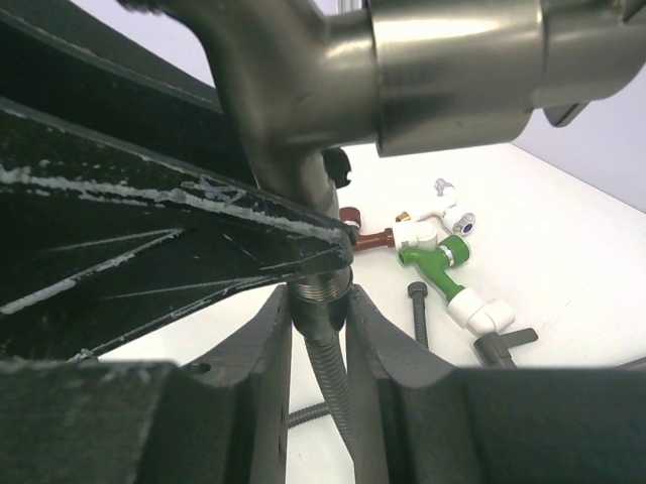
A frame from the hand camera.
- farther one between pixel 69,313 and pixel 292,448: pixel 292,448
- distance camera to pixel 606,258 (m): 0.508
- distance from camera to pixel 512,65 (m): 0.069
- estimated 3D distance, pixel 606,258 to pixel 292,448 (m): 0.456
